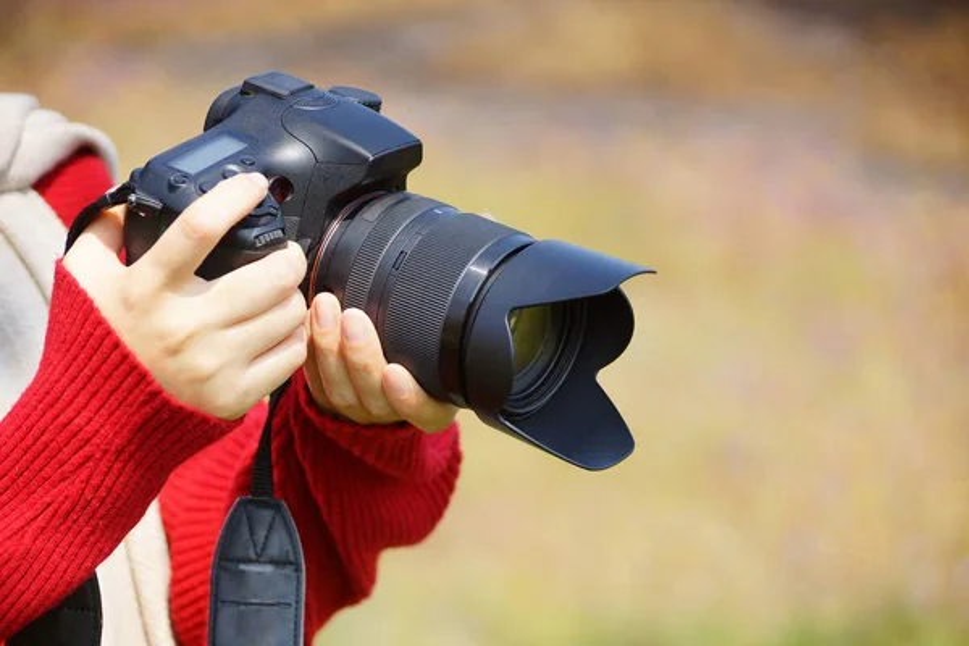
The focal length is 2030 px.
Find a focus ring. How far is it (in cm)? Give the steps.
Location: (432, 293)
Opposite edges: (404, 365), (464, 213)
Span in pixels = √((464 - 404)² + (365 - 213)²) = 163 px
Real span ≈ 6.8 cm
Distance from the camera = focal length · real span / span in pixels = 2030 · 6.8 / 163 = 84.7 cm
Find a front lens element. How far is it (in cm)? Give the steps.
Location: (541, 352)
Opposite edges: (519, 415), (561, 302)
Span in pixels = √((561 - 519)² + (415 - 302)²) = 121 px
Real span ≈ 5.2 cm
Distance from the camera = focal length · real span / span in pixels = 2030 · 5.2 / 121 = 87.2 cm
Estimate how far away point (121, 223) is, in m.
0.809
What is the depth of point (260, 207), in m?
0.805
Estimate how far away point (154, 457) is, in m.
0.792
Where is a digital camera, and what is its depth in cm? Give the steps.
Location: (411, 260)
Opposite edges: (207, 130), (629, 435)
Span in pixels = √((629 - 207)² + (435 - 130)²) = 521 px
Real span ≈ 22.0 cm
Distance from the camera = focal length · real span / span in pixels = 2030 · 22.0 / 521 = 85.7 cm
